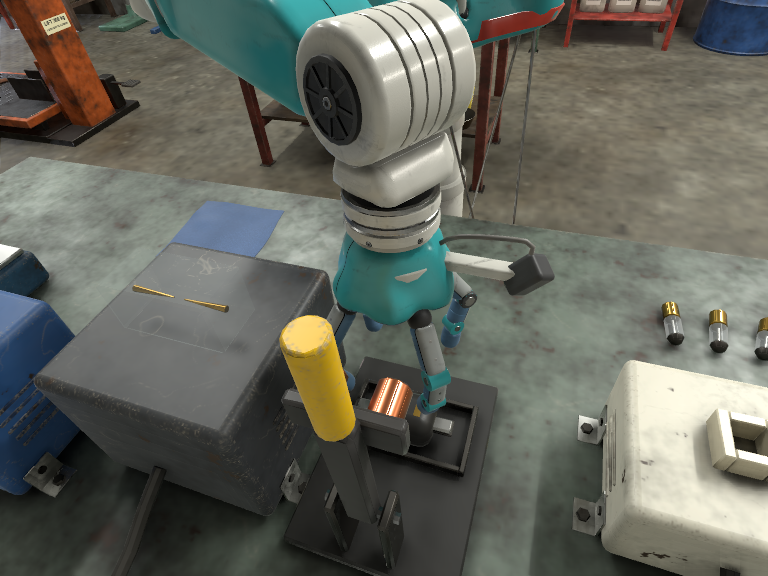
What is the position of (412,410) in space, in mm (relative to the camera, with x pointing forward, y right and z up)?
(424, 26, -111)

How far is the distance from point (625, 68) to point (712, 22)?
70.0 centimetres

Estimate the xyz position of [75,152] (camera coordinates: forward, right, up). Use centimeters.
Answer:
(280.6, -185.8, 81.6)

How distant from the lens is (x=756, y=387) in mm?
377

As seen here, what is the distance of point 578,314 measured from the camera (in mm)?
561

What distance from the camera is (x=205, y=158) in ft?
8.646

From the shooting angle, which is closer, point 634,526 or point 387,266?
point 387,266

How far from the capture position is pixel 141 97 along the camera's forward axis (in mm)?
3363

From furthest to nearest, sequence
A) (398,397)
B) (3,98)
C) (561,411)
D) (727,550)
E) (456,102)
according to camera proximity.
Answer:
1. (3,98)
2. (561,411)
3. (727,550)
4. (398,397)
5. (456,102)

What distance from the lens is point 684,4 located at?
3.503 m

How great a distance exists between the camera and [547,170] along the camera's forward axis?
2295mm

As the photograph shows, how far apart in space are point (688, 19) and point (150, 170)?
13.123 feet

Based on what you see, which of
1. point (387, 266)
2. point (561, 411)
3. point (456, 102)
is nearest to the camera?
point (456, 102)

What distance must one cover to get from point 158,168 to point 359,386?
2.547 meters

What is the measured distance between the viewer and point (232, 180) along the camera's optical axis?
244.2cm

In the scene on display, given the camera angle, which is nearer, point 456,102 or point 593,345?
point 456,102

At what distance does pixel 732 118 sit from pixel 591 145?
2.737 ft

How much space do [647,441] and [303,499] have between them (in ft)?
0.943

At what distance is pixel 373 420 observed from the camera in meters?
0.243

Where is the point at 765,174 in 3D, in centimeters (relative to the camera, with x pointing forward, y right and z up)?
(214.1, 175.3, 52.2)

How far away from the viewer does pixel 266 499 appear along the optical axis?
1.276 feet

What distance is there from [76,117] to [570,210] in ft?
9.841

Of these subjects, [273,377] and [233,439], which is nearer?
[233,439]
